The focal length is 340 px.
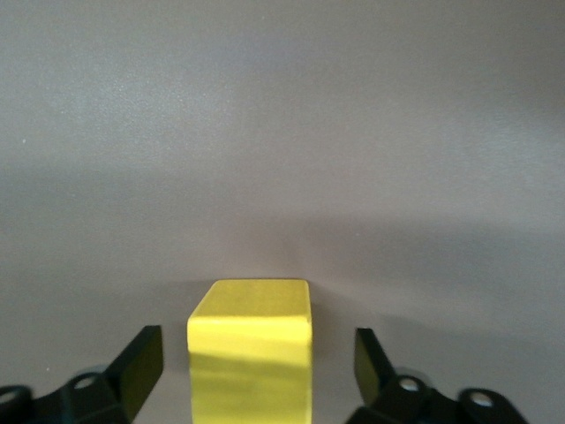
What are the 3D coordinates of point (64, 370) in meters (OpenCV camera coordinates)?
(-0.126, 0.090, 0.194)

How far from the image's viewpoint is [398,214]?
6.90 inches

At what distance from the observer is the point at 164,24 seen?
0.554 feet

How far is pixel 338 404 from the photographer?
0.189 metres

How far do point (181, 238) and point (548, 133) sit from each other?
19.4cm

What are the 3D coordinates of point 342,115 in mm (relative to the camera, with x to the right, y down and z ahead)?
(29, -49, 171)

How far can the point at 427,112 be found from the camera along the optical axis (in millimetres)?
169

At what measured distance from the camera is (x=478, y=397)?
97 mm

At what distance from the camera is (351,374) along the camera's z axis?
7.36 inches

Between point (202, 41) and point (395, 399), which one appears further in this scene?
point (202, 41)

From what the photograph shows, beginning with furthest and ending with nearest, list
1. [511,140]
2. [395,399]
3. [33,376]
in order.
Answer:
[33,376]
[511,140]
[395,399]

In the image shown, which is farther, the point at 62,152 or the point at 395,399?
the point at 62,152

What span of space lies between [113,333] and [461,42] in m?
0.237

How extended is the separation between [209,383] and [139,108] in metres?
0.136

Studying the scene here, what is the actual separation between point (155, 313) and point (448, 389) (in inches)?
6.55

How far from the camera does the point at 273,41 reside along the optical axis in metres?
0.168

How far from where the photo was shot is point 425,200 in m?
0.174

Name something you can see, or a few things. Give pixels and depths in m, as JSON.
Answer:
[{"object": "block", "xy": [250, 352], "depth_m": 0.135}]
